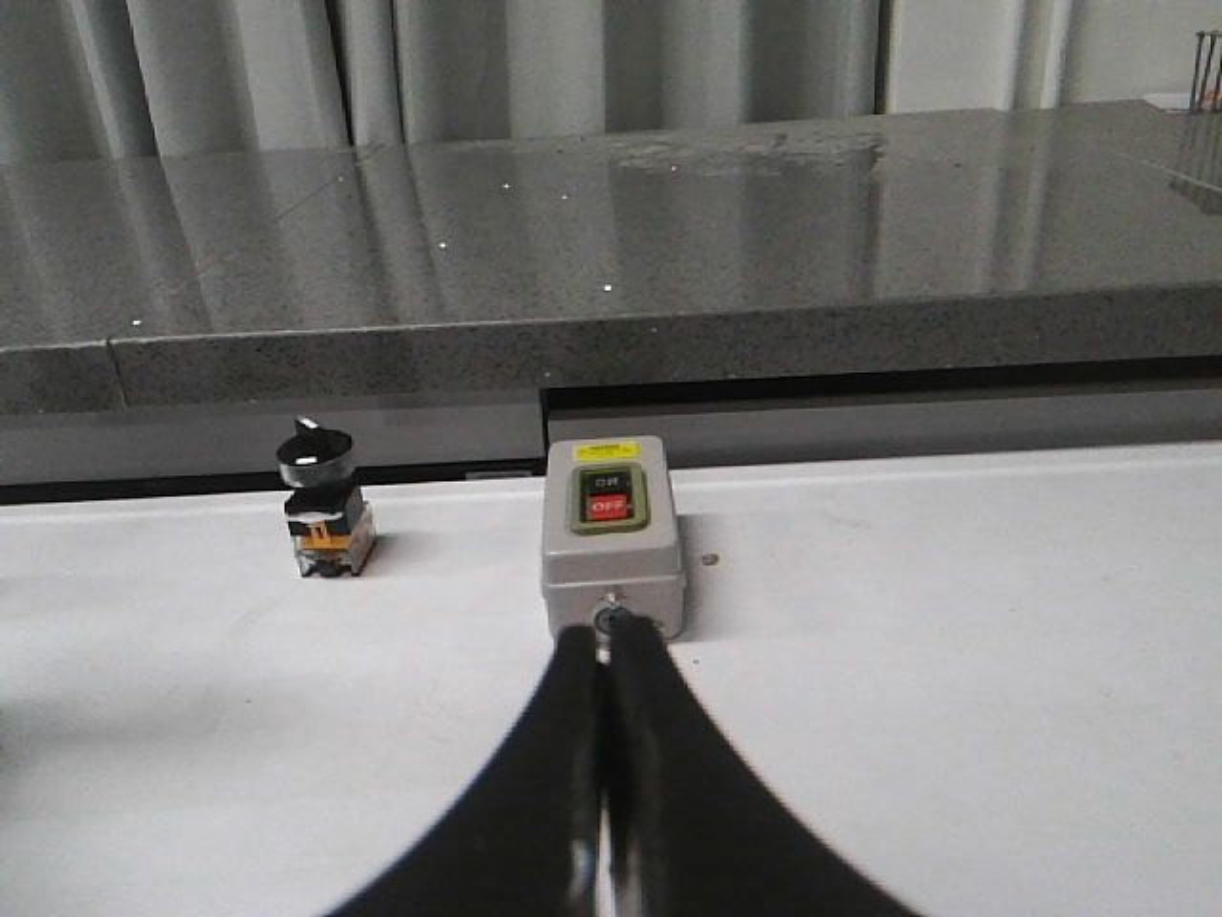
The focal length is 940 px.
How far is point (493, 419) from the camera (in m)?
0.528
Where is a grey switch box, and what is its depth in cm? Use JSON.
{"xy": [613, 554], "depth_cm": 37.5}
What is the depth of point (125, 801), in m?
0.339
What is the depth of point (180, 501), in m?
0.534
